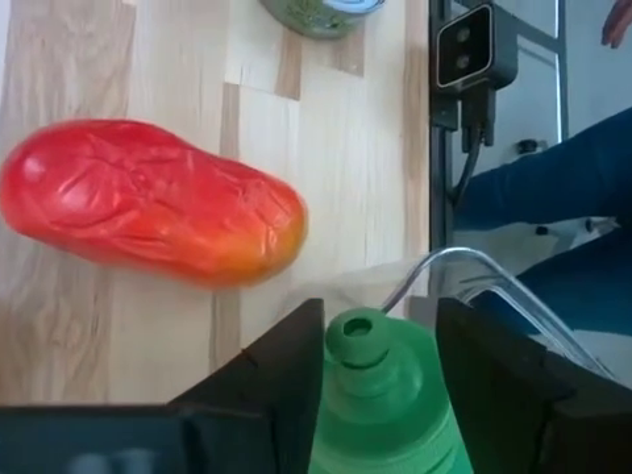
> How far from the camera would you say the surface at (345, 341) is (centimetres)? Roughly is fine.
approx. 10 centimetres
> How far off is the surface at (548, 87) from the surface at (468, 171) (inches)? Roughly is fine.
approx. 73 inches
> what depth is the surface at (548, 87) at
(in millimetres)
approx. 1780 millimetres
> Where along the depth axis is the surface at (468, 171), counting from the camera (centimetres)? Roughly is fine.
approx. 28 centimetres
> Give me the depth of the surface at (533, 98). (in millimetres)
approx. 1729 millimetres
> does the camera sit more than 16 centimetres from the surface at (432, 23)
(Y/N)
Y
